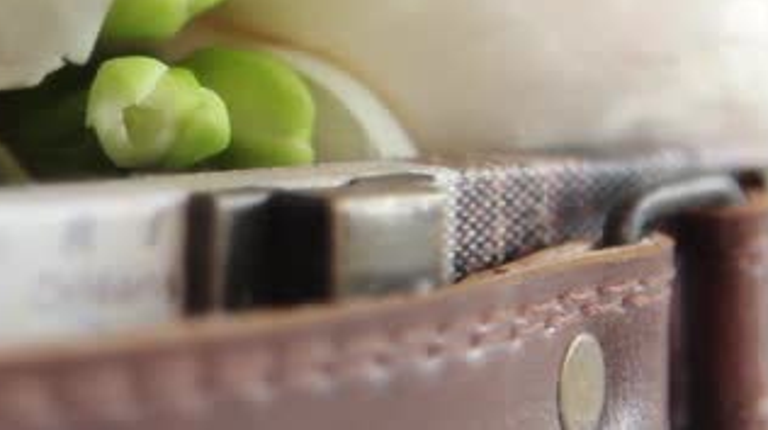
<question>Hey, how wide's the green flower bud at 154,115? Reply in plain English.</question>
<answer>Roughly 0.9 cm.</answer>
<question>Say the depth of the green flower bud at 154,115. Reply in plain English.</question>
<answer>Maybe 20.2 cm.</answer>
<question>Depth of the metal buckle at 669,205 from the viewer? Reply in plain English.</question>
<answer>22.0 cm, roughly.</answer>
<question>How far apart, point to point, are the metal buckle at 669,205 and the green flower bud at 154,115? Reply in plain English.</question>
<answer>Straight line: 5.0 cm.</answer>
